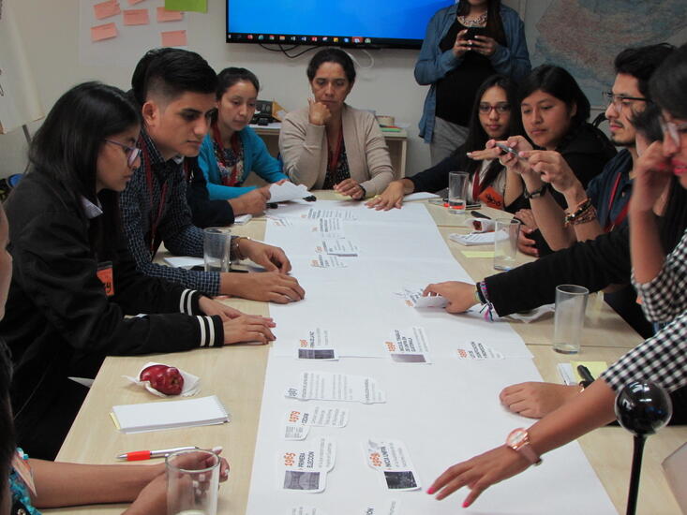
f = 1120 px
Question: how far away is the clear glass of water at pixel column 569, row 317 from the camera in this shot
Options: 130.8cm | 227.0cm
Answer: 227.0cm

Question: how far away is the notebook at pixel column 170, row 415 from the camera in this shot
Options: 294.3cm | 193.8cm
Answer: 193.8cm

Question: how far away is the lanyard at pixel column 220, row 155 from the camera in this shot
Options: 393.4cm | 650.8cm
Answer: 393.4cm

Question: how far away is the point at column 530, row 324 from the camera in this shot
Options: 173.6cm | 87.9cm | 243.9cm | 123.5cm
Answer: 243.9cm

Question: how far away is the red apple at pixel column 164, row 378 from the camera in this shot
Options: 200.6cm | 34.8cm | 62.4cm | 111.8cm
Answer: 200.6cm

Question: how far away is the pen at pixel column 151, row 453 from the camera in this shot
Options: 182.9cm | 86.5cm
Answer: 182.9cm

